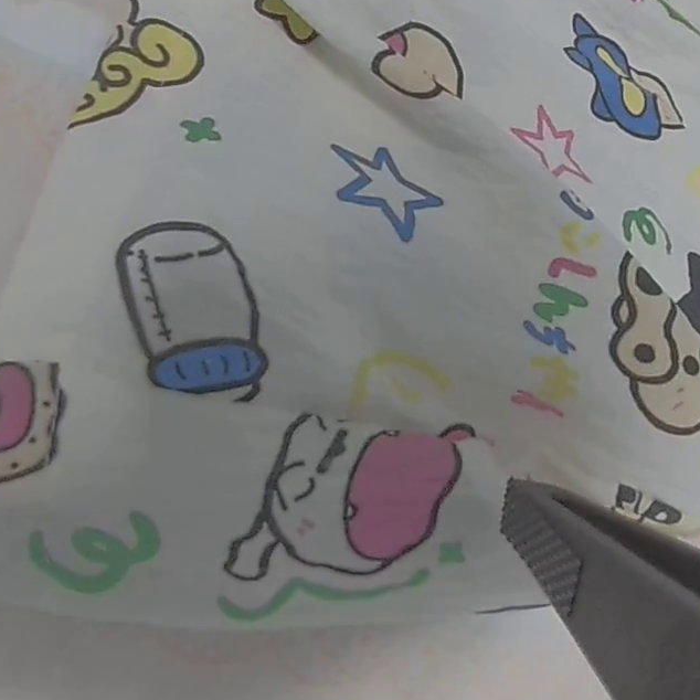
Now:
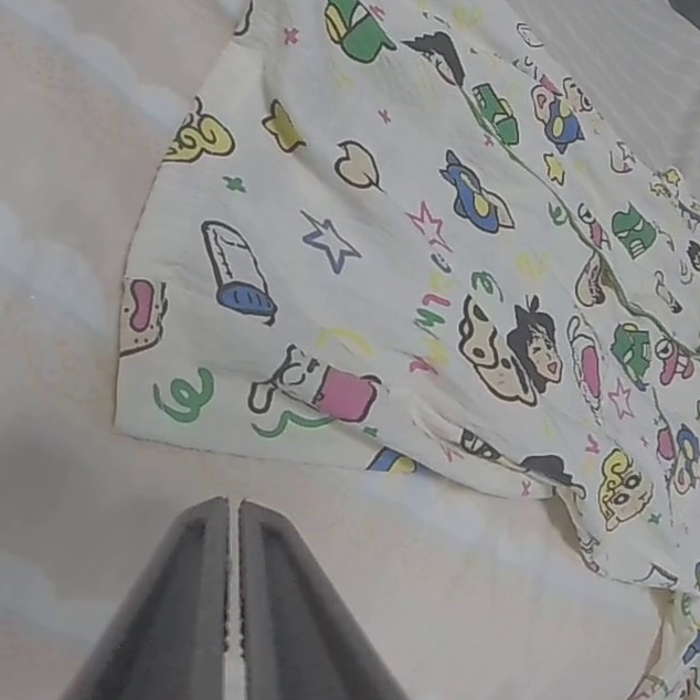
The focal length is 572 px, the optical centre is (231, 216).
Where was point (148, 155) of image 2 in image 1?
[32, 123]
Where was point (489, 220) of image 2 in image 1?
[646, 119]
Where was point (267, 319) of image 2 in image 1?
[246, 391]
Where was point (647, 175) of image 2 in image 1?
out of view
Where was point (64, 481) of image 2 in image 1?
out of view
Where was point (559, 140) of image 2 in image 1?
out of view
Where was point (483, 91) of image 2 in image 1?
out of view
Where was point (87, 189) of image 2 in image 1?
out of view
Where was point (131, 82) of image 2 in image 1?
out of view
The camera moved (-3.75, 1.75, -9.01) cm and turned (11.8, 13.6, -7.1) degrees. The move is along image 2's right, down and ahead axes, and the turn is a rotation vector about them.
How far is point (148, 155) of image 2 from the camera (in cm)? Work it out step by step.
Same point in image 1: (32, 123)
Lens distortion: too large to triangulate
Estimated depth ≈ 18.9 cm
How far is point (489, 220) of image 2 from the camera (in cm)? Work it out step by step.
Same point in image 1: (646, 119)
Lens distortion: too large to triangulate
Estimated depth ≈ 28.0 cm
